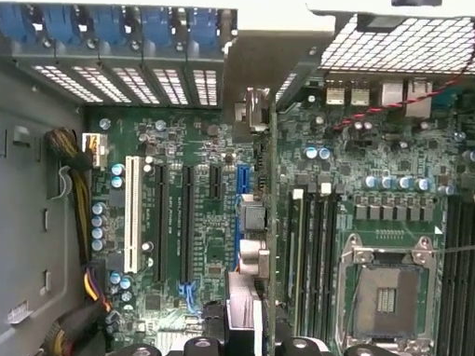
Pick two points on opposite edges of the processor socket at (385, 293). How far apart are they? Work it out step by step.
Physical span ≈ 7.8 cm
Edges: (336, 291), (434, 295)
Apparent span = √((434 - 336)² + (295 - 291)²) = 98 px
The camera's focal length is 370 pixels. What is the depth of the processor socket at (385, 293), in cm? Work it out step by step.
Distance = focal length × physical span / apparent span = 370 × 7.8 / 98 = 29.4 cm
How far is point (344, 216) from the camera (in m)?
0.282
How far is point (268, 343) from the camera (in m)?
0.114
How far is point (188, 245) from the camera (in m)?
0.275
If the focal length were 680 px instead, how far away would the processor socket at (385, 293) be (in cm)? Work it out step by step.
Distance = focal length × physical span / apparent span = 680 × 7.8 / 98 = 54.1 cm
